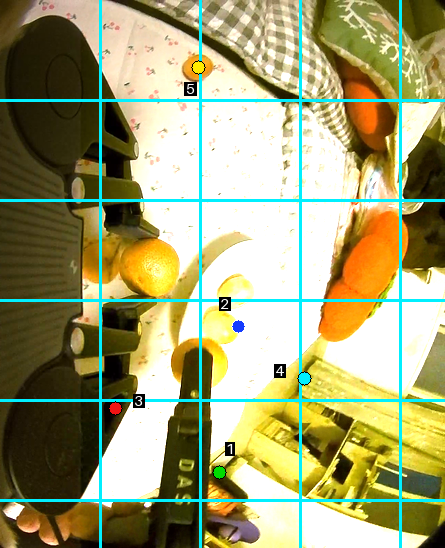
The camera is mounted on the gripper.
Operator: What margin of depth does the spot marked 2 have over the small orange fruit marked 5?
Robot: Something like 112 mm.
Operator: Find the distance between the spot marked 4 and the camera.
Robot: 2246 mm from the camera.
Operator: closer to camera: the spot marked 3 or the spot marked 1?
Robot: Closer: the spot marked 3
